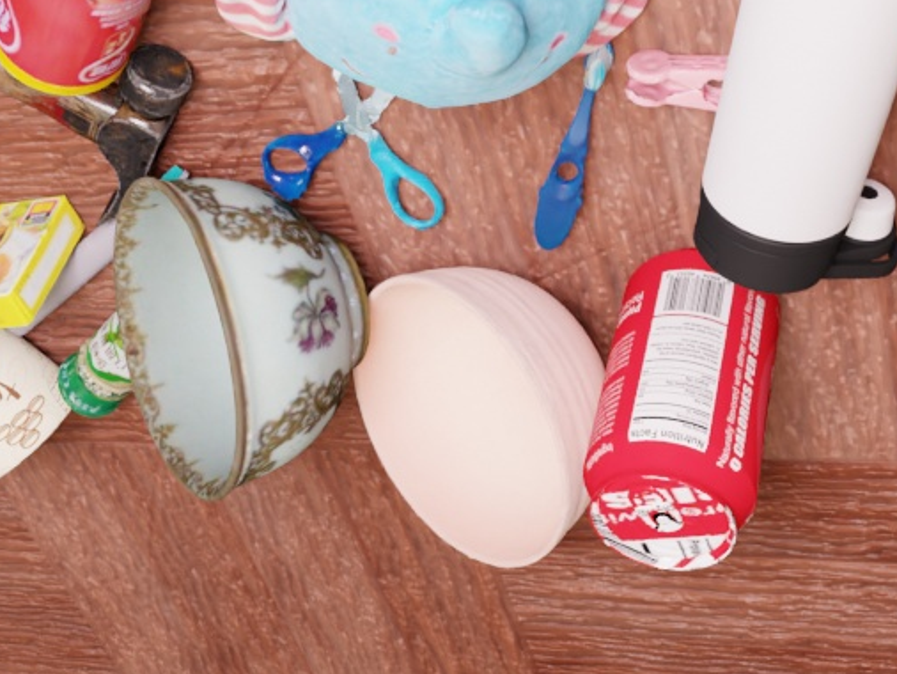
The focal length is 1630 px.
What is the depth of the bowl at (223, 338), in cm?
81.1
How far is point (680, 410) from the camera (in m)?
0.70
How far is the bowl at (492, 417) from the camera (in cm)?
80.6
